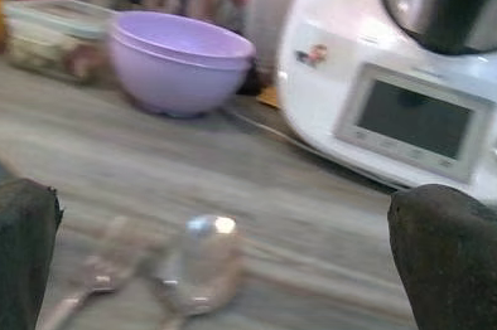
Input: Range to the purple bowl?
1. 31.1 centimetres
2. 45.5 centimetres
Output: 2
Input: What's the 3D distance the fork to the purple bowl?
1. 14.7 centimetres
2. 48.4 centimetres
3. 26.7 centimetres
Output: 3
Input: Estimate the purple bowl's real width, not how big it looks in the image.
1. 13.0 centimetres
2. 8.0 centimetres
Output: 1
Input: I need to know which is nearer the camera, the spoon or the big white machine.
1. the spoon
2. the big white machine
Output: 1
